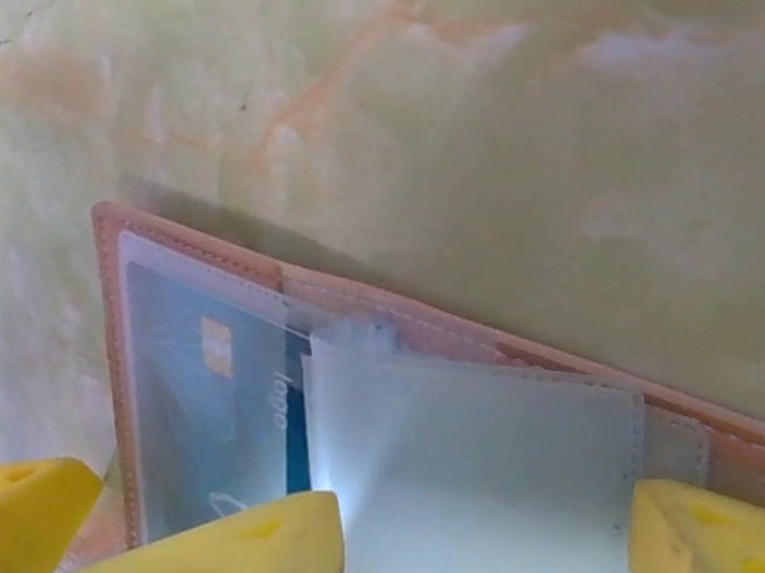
Q1. If you stood in front of the camera looking at it, would the teal credit card at column 217, row 368 be on your left?
[a] yes [b] no
A1. b

Q2. The whole card holder at column 758, row 463 would end up on which side, right or left, if the picture were turned through 360°?
[a] right [b] left
A2. a

Q3. Is the whole card holder at column 758, row 463 neither left of the centre nor in the exact middle of the photo?
[a] yes [b] no
A3. a

